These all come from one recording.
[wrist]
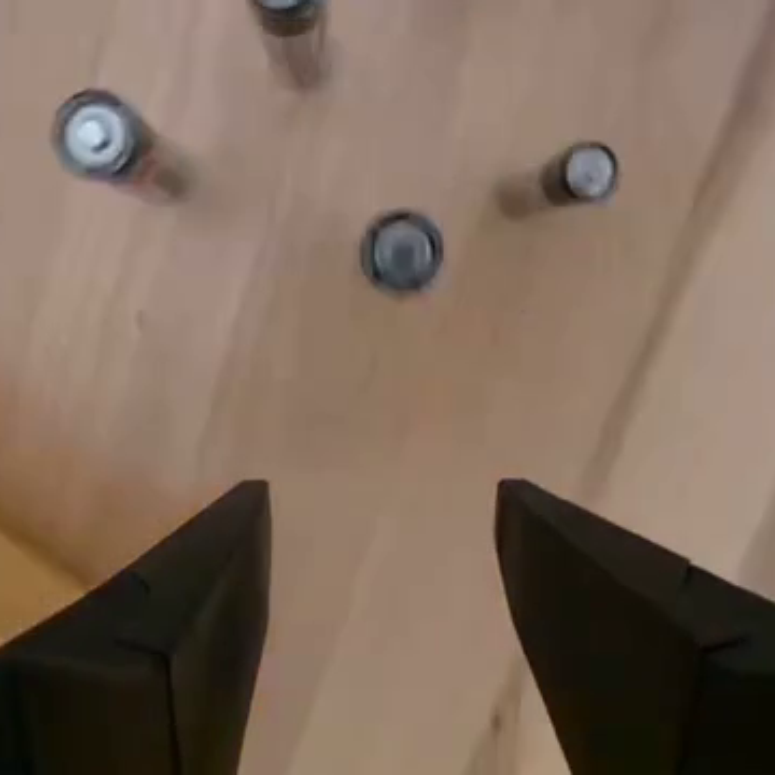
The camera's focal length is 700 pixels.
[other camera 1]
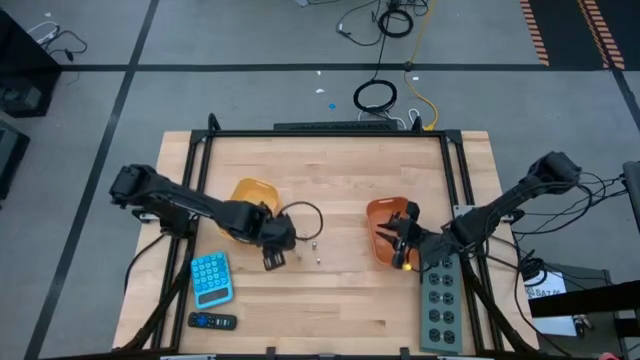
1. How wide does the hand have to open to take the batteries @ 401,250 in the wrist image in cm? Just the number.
1.4
